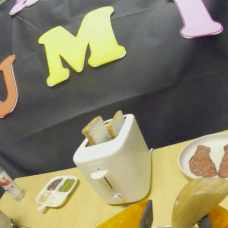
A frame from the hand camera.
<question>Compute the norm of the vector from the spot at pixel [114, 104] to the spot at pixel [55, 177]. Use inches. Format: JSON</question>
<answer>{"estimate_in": 15.4}</answer>
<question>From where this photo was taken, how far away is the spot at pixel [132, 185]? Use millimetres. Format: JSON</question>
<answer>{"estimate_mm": 320}</answer>
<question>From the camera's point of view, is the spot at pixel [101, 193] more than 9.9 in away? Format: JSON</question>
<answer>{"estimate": true}</answer>
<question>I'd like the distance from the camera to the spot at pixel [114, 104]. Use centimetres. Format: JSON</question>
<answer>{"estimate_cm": 63.2}</answer>
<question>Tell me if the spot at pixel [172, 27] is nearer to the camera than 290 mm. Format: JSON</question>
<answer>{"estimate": false}</answer>
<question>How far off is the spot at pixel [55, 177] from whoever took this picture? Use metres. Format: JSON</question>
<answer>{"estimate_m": 0.587}</answer>
